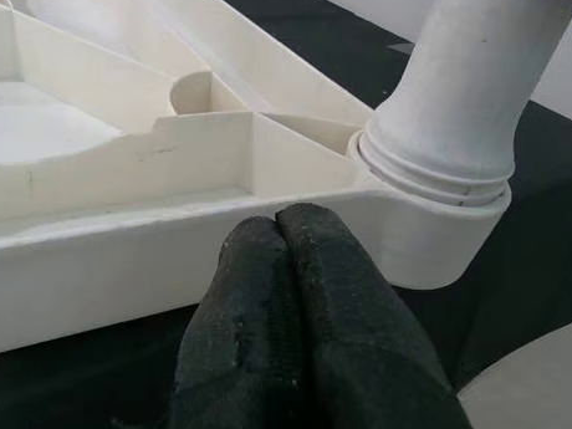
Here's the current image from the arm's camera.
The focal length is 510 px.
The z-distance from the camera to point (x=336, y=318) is 63 mm.
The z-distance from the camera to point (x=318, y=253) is 74 mm.
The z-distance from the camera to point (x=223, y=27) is 275 mm.
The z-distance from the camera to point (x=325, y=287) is 67 mm.
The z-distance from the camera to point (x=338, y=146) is 183 mm.
